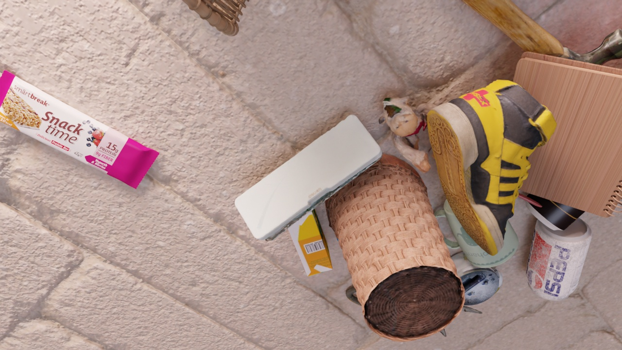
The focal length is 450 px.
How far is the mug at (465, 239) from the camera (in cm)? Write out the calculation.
Endpoints: (434, 215), (518, 244)
Physical size ≈ 13.6 cm
Size in pixels = √((518 - 434)² + (244 - 215)²) = 89 px
Distance = focal length × physical size / size in pixels = 450 × 13.6 / 89 = 68.8 cm
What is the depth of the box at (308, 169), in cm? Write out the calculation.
Endpoints: (246, 224), (369, 133)
Physical size ≈ 20.0 cm
Size in pixels = √((369 - 246)² + (224 - 133)²) = 153 px
Distance = focal length × physical size / size in pixels = 450 × 20.0 / 153 = 58.8 cm
